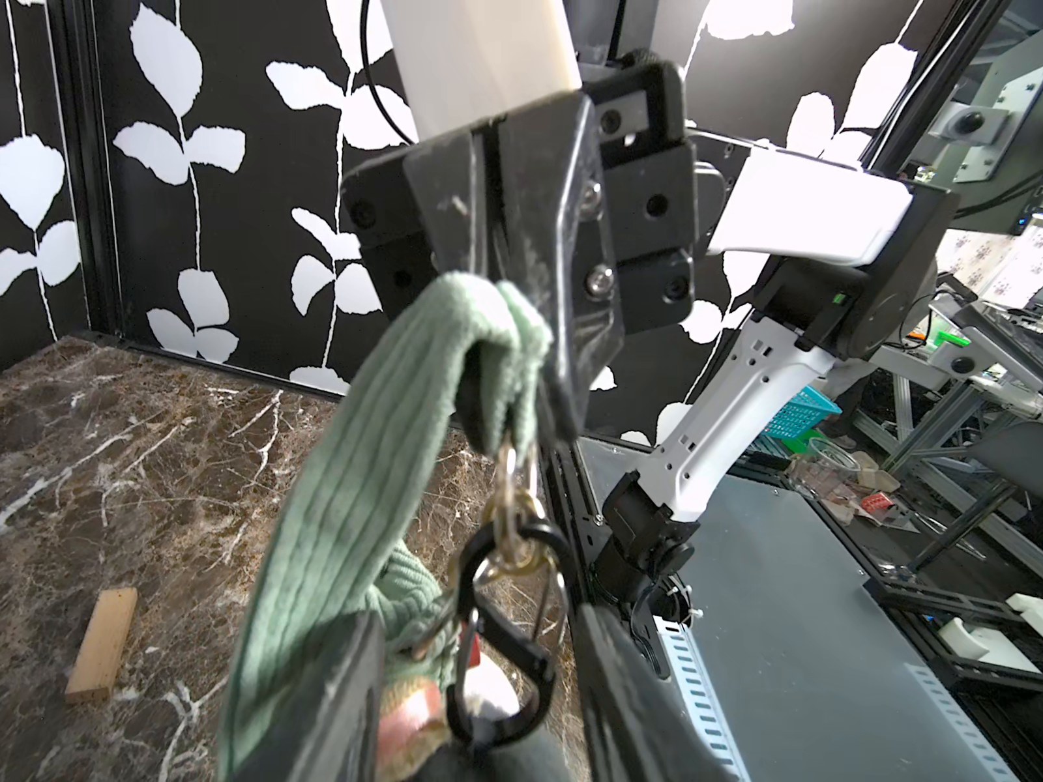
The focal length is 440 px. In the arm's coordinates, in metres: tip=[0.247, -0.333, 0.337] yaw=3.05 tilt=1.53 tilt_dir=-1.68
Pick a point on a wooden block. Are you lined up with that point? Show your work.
Wooden block: at (92, 680)
Going straight down, the gripper lands at: (479, 626)
Error right in the picture ≈ -0.210 m
Error up in the picture ≈ 0.118 m (measured parallel to the ground, though from here the point appears below the landing spot)
Picture right, in the arm's axes = (cos(yaw), sin(yaw)) = (cos(3.05), sin(3.05)) = (-0.996, 0.091)
Picture up, in the arm's axes = (-sin(yaw), cos(yaw)) = (-0.091, -0.996)
Move = error right * picture right + error up * picture up = -0.210 * (-0.996, 0.091) + 0.118 * (-0.091, -0.996) = (0.198, -0.137) m
Goal = tip + move = (0.247, -0.333) + (0.198, -0.137) = (0.445, -0.470) m
Length of the move = sqrt(0.198^2 + (-0.137)^2) = 0.241 m
Lined up (within 0.02 m)? 0.241 >= 0.02, so no
